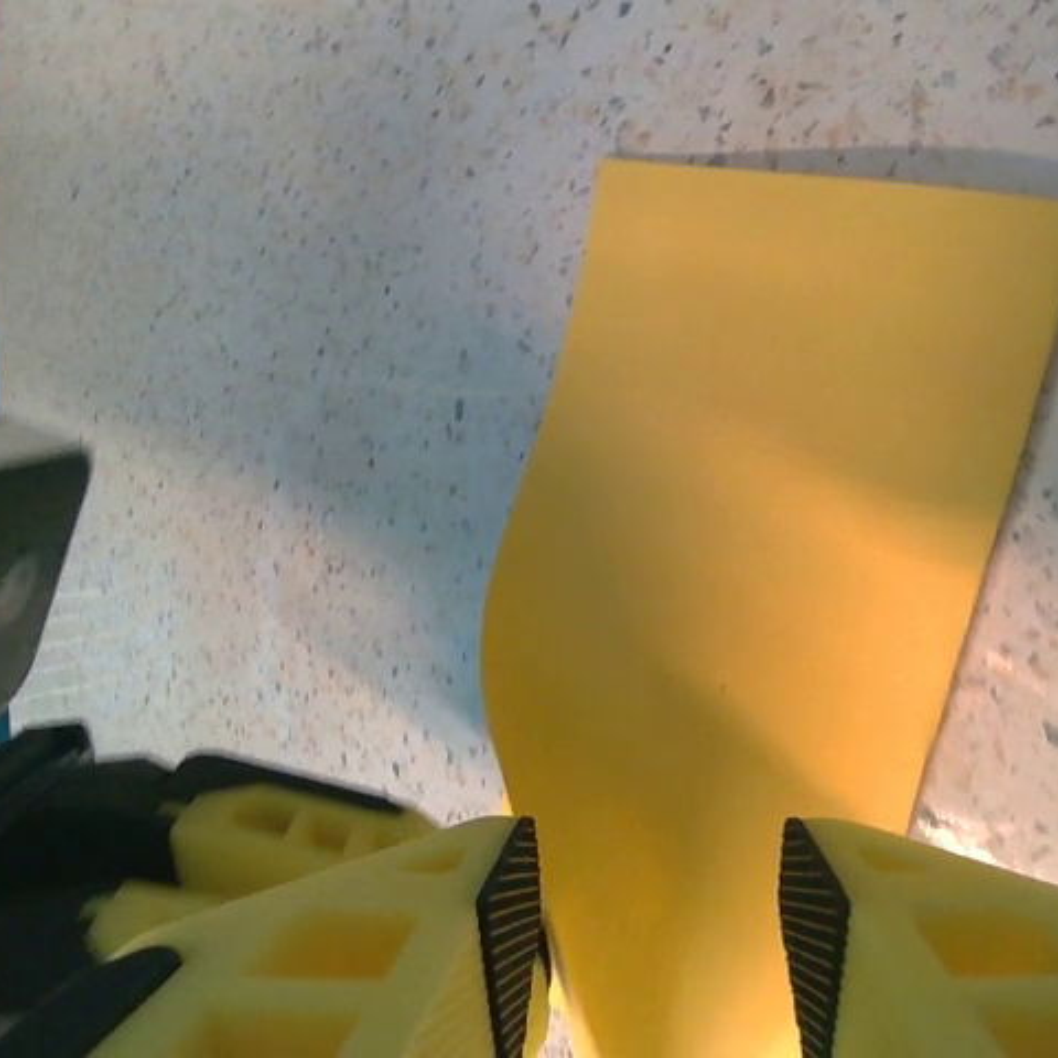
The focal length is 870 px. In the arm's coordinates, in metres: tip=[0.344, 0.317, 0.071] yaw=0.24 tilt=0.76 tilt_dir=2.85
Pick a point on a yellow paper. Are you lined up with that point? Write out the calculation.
Yellow paper: pixel (772, 468)
Going straight down, the gripper lands at: (905, 716)
Offset right in the image ~ -0.025 m
Offset up in the image ~ 0.041 m
Image right, in the arm's axes = (cos(yaw), sin(yaw)) = (cos(0.24), sin(0.24)) = (0.971, 0.238)
Image up, in the arm's axes = (-sin(yaw), cos(yaw)) = (-0.238, 0.971)
Move = offset right * image right + offset up * image up = -0.025 * (0.971, 0.238) + 0.041 * (-0.238, 0.971) = (-0.034, 0.034) m
Goal = tip + move = (0.344, 0.317) + (-0.034, 0.034) = (0.310, 0.351) m
Distance to move = sqrt((-0.034)**2 + 0.034**2) = 0.048 m
Lined up (within 0.02 m)? 0.048 >= 0.02, so no
